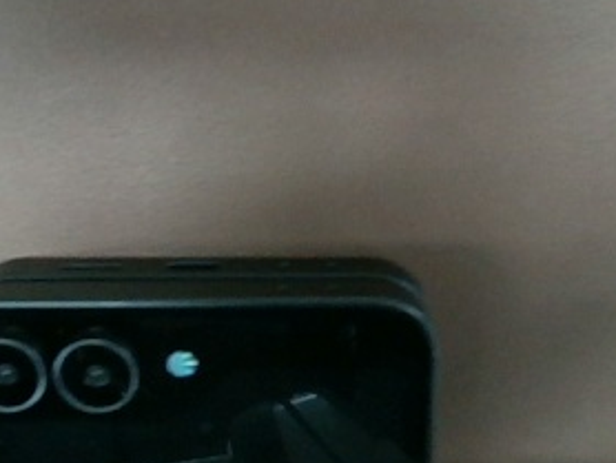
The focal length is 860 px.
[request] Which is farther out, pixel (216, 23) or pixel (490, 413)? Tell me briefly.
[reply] Of pixel (216, 23) and pixel (490, 413), the camera is farther from pixel (490, 413).
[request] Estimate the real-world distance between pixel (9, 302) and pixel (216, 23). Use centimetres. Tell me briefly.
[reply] Going straight from pixel (9, 302) to pixel (216, 23) covers 4.8 cm.
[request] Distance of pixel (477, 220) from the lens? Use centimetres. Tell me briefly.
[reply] The camera is separated from pixel (477, 220) by 13.2 cm.
